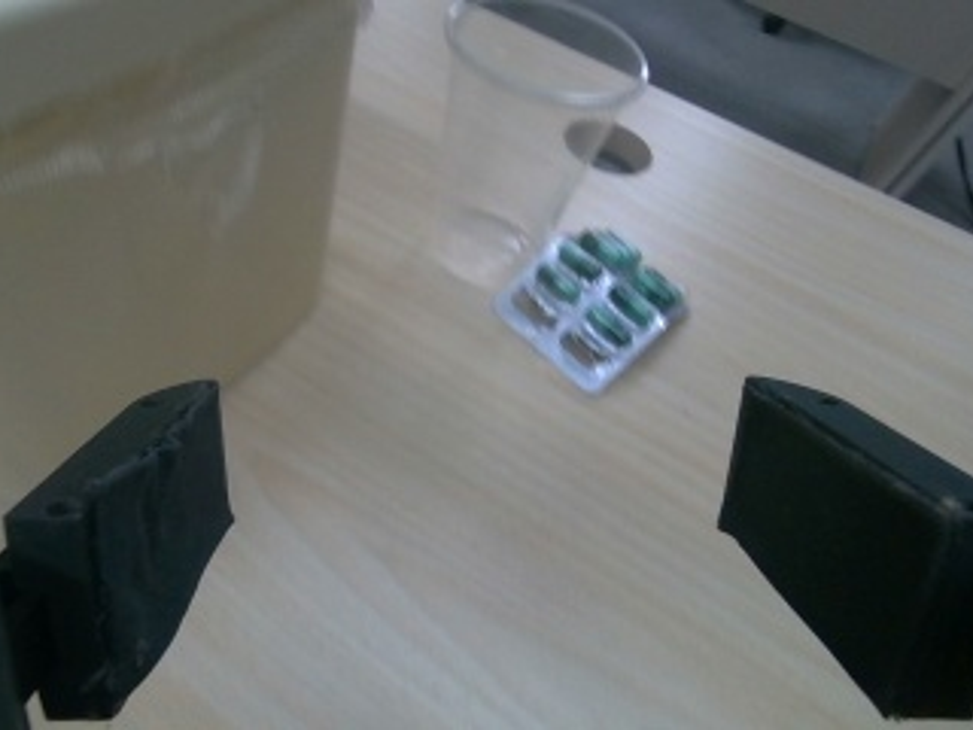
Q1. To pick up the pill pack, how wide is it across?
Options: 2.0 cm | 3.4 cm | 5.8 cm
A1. 5.8 cm

